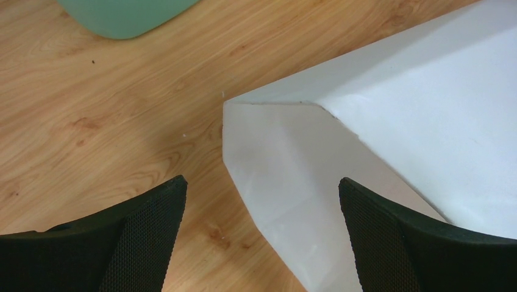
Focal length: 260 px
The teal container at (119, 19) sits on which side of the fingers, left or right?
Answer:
Left
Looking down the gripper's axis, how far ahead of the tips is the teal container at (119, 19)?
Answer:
17.3 cm
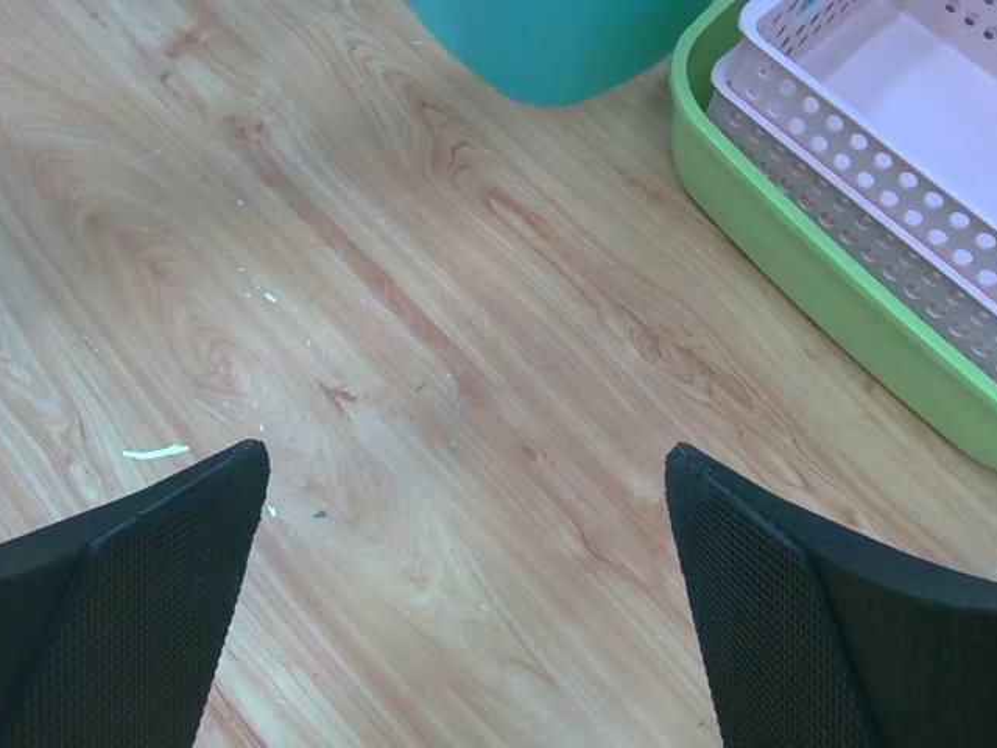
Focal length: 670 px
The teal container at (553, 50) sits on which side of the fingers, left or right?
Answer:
Right
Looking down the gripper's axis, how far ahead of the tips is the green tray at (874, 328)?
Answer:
16.6 cm
